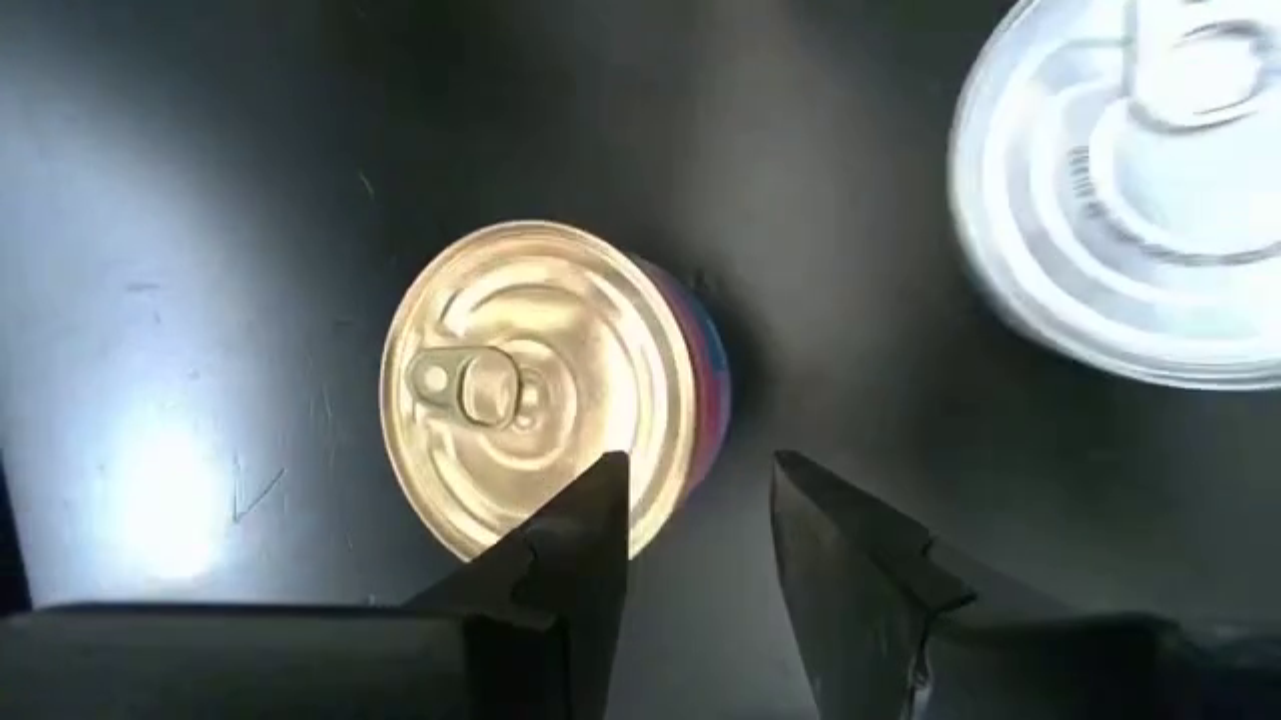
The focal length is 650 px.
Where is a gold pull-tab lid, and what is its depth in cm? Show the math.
Position in the image: (465, 379)
Edge pixels: (463, 349), (463, 421)
Apparent size = 421 - 349 = 72 px
True size ~ 1.7 cm
Distance = focal length * true size / apparent size = 650 * 1.7 / 72 = 15.3 cm
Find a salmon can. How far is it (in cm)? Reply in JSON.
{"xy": [553, 353], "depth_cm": 14.8}
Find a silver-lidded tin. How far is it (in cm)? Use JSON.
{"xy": [1113, 173], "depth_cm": 11.3}
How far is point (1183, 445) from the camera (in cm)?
13.9
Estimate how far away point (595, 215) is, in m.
0.19
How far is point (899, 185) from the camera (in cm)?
15.8
